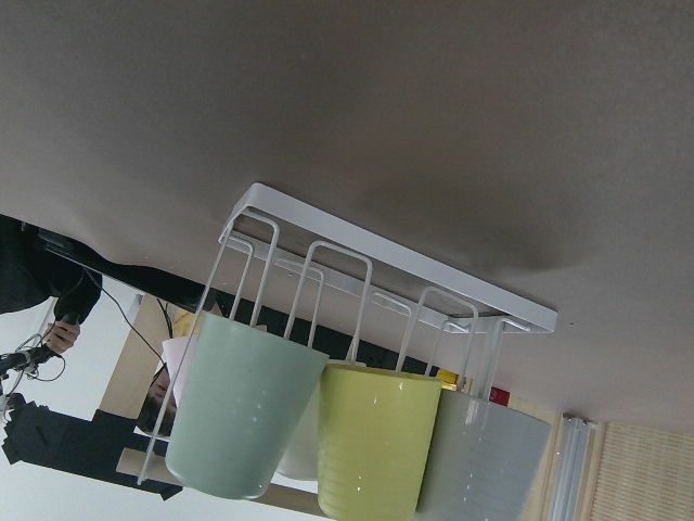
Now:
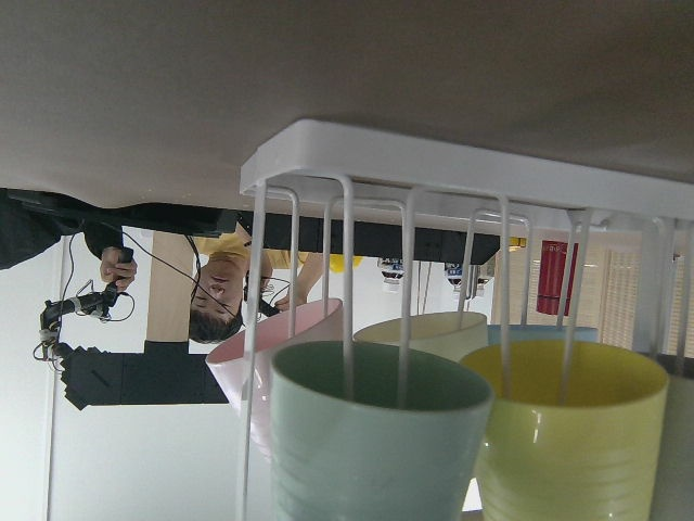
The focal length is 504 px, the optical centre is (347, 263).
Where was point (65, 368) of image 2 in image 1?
[12, 419]
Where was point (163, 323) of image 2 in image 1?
[119, 396]
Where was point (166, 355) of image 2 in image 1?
[111, 428]
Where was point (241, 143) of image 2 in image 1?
[225, 199]
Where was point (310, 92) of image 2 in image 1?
[258, 165]
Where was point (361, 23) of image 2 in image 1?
[271, 132]
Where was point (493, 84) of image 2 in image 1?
[332, 173]
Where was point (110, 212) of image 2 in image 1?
[114, 267]
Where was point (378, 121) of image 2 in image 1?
[293, 191]
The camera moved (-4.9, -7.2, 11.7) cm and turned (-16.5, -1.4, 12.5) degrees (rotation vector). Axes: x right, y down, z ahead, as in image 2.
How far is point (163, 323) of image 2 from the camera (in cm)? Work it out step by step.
Same point in image 1: (119, 396)
Lens distortion: small
Corrected for the turn = (119, 396) rotated by (16.5, 1.4, -12.5) degrees = (160, 290)
Shift in y = 290 - 323 = -33 px
Pixels from centre = 290 - 263 = 27 px
Depth = (focal length * move down - pixels from centre * move ahead) / shift = (504 * (-7.2) - 27 * 11.7) / (-33) = (-3628.8 - 315.9) / (-33) = -3944.7 / (-33) = 119.5 cm
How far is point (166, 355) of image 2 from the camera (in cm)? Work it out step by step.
Same point in image 1: (111, 428)
Lens distortion: small
Corrected for the turn = (111, 428) rotated by (16.5, 1.4, -12.5) degrees = (163, 319)
Shift in y = 319 - 355 = -36 px
Pixels from centre = 319 - 263 = 56 px
Depth = (focal length * move down - pixels from centre * move ahead) / shift = (504 * (-7.2) - 56 * 11.7) / (-36) = (-3628.8 - 655.2) / (-36) = -4284 / (-36) = 119.0 cm
